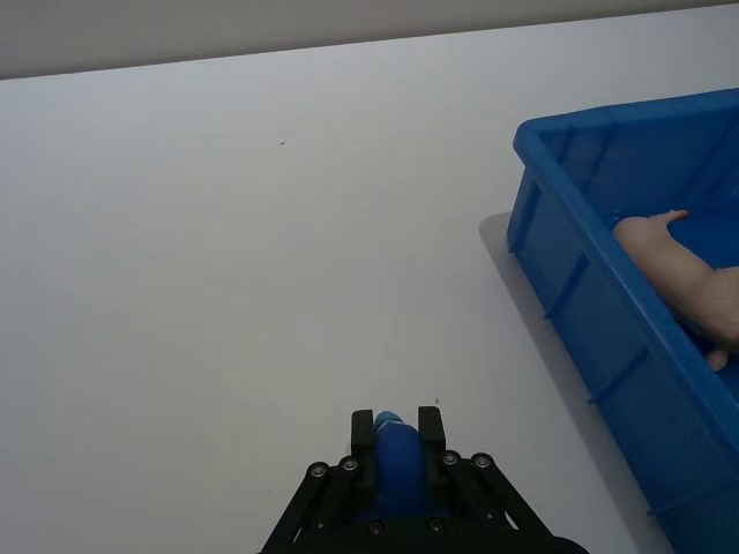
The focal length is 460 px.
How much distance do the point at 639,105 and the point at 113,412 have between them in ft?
0.924

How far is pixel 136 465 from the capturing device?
18.4 cm

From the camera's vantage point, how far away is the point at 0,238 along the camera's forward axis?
254 millimetres

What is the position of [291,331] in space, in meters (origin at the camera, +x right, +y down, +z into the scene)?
(-0.039, 0.030, 0.223)

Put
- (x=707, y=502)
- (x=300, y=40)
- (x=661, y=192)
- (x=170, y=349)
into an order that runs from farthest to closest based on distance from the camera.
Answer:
(x=300, y=40), (x=661, y=192), (x=170, y=349), (x=707, y=502)

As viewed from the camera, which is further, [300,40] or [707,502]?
[300,40]

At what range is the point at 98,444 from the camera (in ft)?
0.618

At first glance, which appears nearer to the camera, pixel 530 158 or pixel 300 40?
pixel 530 158

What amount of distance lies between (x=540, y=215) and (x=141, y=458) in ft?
0.671

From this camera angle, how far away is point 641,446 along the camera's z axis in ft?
0.565

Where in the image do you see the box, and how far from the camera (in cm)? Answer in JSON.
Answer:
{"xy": [589, 313], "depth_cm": 18.9}

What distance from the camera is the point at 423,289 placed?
0.788 feet

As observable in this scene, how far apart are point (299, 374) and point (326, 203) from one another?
0.366 ft

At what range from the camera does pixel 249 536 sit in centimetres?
17.0

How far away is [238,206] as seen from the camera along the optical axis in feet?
0.902

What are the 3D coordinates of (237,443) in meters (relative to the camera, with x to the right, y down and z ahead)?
(-0.057, 0.073, 0.191)

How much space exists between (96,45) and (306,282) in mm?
303

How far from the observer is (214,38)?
0.392 m
